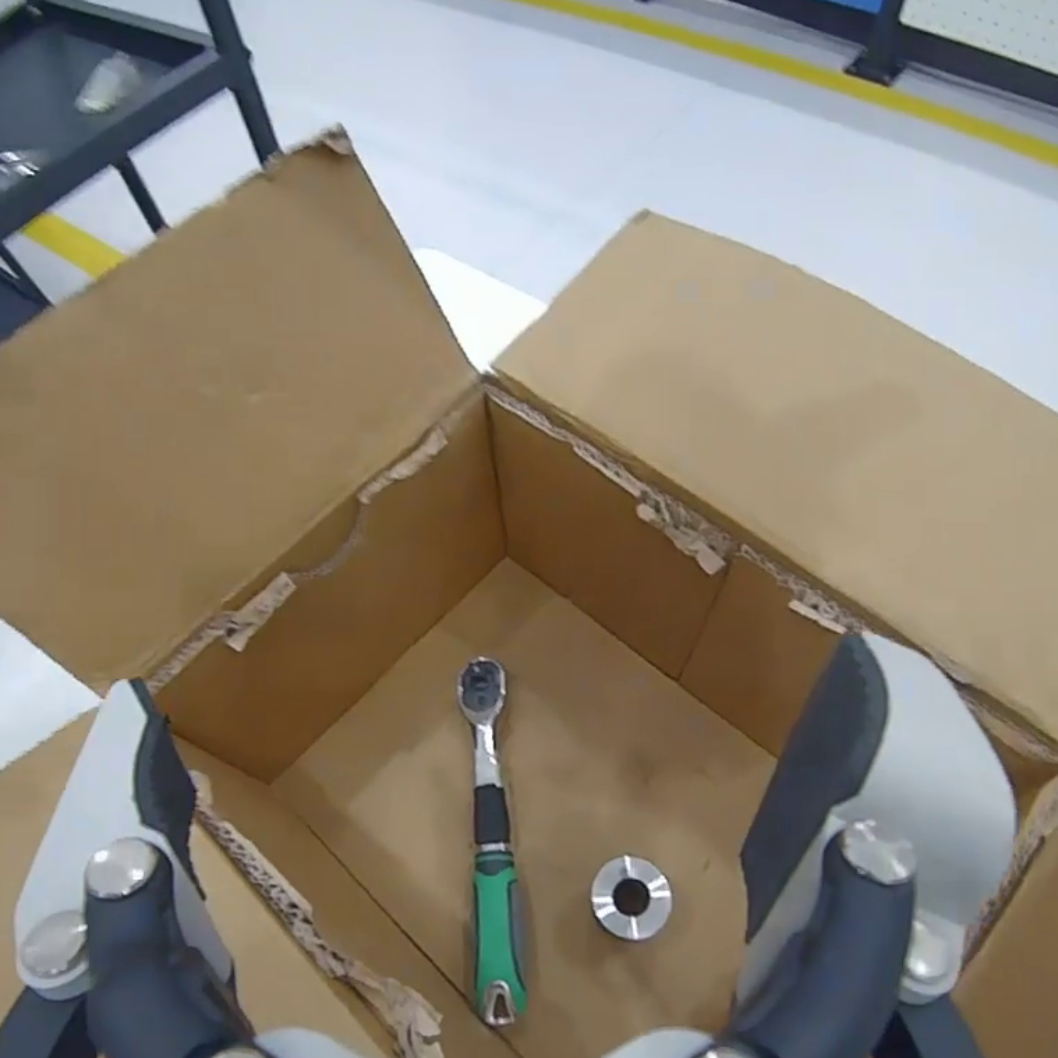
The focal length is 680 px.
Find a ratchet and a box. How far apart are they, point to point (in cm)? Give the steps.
Ratchet: pixel (495, 839), depth ≈ 36.6 cm
Box: pixel (601, 563), depth ≈ 38.1 cm
Offset across the image ≈ 16.0 cm
Depth offset = 38.1 − 36.6 = 1.5 cm
Straight-line distance = √(offset across the image² + depth offset²) = √(16.0² + 1.5²) = 16.1 cm
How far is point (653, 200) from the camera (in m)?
1.57
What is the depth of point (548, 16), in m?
1.94
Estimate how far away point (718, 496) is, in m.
0.29
